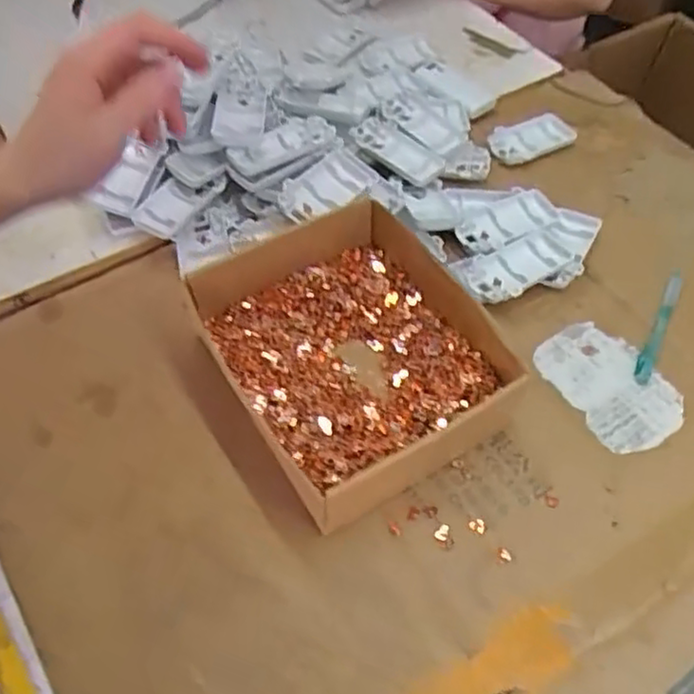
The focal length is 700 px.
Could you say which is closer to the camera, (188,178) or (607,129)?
(188,178)

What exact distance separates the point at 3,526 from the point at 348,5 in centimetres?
65.2

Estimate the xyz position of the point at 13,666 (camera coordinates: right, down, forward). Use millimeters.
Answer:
(-212, 203, 446)

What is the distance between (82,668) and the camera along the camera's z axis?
0.448 m

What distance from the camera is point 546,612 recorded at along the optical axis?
46.2cm

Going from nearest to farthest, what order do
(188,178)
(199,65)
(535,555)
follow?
(199,65), (535,555), (188,178)

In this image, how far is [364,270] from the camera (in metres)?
0.590

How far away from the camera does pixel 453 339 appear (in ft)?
1.809

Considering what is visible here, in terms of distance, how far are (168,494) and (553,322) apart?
346 millimetres

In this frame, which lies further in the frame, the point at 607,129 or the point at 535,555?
the point at 607,129

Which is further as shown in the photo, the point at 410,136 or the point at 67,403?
the point at 410,136

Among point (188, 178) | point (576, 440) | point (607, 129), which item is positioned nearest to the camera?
point (576, 440)

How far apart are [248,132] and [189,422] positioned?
0.262m

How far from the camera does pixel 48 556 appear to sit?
1.593ft

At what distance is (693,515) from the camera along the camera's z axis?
19.92 inches

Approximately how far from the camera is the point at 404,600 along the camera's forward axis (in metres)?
0.465

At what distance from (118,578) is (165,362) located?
0.170 metres

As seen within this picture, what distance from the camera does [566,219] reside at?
64.8 centimetres

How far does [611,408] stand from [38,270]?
1.619ft

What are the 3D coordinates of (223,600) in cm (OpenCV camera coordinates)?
(-8.2, 16.9, 46.7)

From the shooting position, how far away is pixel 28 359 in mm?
571

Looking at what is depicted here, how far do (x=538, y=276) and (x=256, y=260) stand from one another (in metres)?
0.241

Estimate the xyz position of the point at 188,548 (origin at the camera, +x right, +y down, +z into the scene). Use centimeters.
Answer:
(-11.0, 14.0, 48.6)
